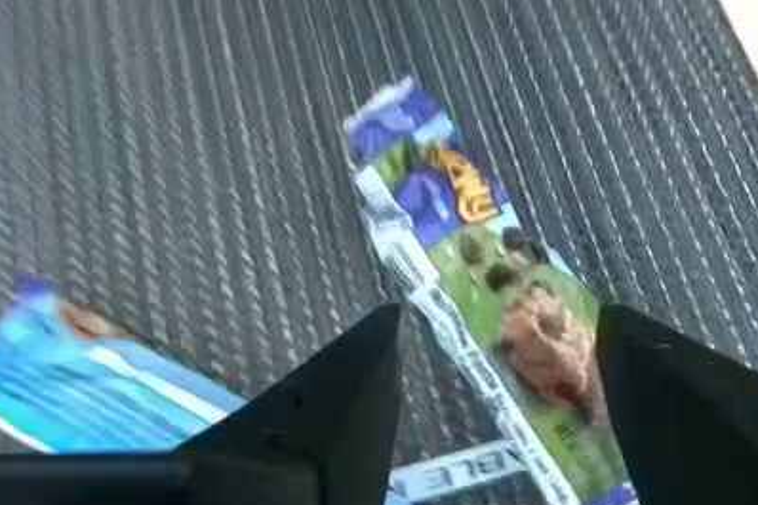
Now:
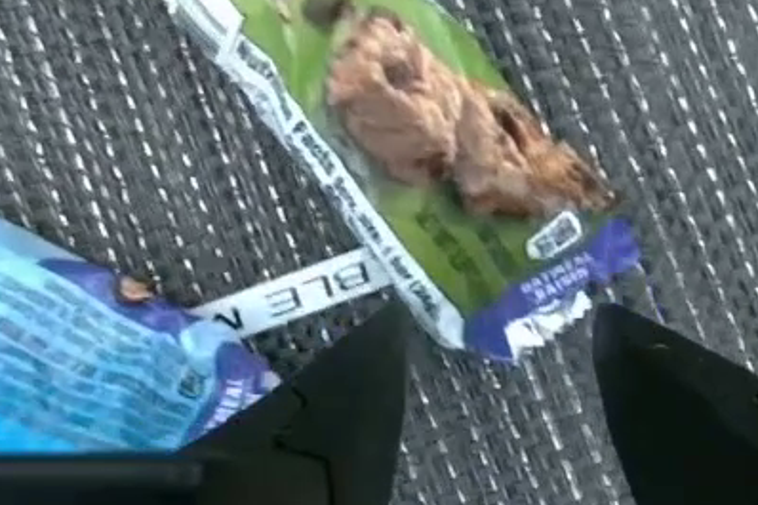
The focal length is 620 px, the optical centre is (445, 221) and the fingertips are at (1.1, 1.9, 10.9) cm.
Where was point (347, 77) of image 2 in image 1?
[513, 324]
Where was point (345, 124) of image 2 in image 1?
[508, 357]
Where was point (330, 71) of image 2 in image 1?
[500, 319]
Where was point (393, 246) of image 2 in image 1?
[536, 448]
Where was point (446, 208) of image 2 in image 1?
[578, 424]
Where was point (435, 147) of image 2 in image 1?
[572, 380]
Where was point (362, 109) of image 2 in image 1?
[522, 348]
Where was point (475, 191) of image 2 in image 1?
[598, 413]
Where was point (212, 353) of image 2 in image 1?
out of view
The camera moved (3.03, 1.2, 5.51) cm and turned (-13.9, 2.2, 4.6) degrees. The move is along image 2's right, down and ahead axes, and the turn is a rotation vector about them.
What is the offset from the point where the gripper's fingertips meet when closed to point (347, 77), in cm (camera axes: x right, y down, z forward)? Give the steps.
Same point in image 1: (513, 324)
Lens distortion: small
Without the rotation = (513, 324) rotated by (13.9, -2.2, -4.6) degrees = (490, 168)
Shift in x = 490 - 347 = 143 px
Pixels from centre = 490 - 445 = 45 px
Depth = (focal length × move right - pixels from centre × move ahead) / shift = (620 × 3.03 - 45 × 5.51) / 143 = (1878.6 - 247.95) / 143 = 1630.65 / 143 = 11.4 cm
Right of the camera = (x - centre x) × depth / focal length = (347 - 445) × 11.4 / 620 = -1.8 cm
Down from the camera = (y - centre y) × depth / focal length = (77 - 221) × 11.4 / 620 = -2.6 cm
From the fingertips = (right, down, depth) - fingertips = (-1.8, -2.6, 11.4) - (1.1, 1.9, 10.9) = (-2.9, -4.5, 0.5) cm
Between the fingers? no
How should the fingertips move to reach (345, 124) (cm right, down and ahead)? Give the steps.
Same point in image 1: (508, 357)
Lens distortion: small
Without the rotation = (508, 357) rotated by (13.9, -2.2, -4.6) degrees = (487, 200)
Shift in x = 487 - 345 = 142 px
Pixels from centre = 487 - 445 = 42 px
Depth = (focal length × move right - pixels from centre × move ahead) / shift = (620 × 3.03 - 42 × 5.51) / 142 = (1878.6 - 231.42) / 142 = 1647.18 / 142 = 11.6 cm
Right of the camera = (x - centre x) × depth / focal length = (345 - 445) × 11.6 / 620 = -1.9 cm
Down from the camera = (y - centre y) × depth / focal length = (124 - 221) × 11.6 / 620 = -1.8 cm
From the fingertips = (right, down, depth) - fingertips = (-1.9, -1.8, 11.6) - (1.1, 1.9, 10.9) = (-3.0, -3.7, 0.7) cm
Between the fingers? no
